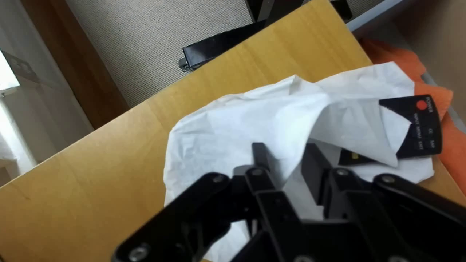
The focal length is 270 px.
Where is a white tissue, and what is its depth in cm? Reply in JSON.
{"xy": [293, 110], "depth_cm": 17.0}
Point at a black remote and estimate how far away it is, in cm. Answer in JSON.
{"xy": [415, 106], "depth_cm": 21.5}
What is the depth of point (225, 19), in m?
1.052
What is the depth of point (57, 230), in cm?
21.1
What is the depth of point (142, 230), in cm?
8.8
